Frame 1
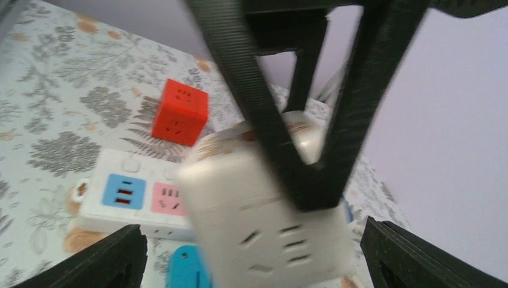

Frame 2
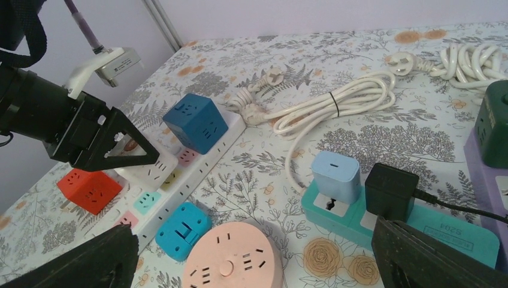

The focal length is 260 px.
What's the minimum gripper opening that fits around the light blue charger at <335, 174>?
4.6 centimetres

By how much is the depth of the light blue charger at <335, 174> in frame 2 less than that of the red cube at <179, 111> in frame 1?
7.9 centimetres

